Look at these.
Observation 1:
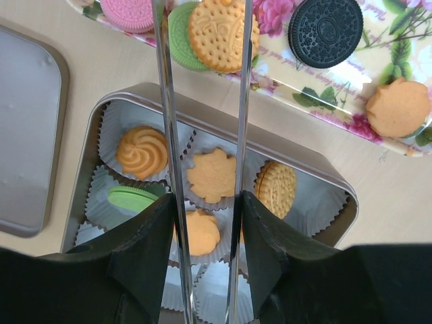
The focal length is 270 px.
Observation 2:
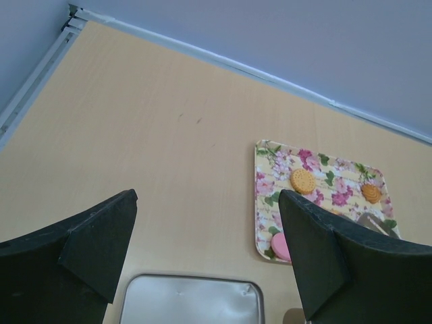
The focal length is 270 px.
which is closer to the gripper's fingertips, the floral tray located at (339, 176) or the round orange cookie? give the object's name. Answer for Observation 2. the round orange cookie
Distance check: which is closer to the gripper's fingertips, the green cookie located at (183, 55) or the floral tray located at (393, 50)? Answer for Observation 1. the green cookie
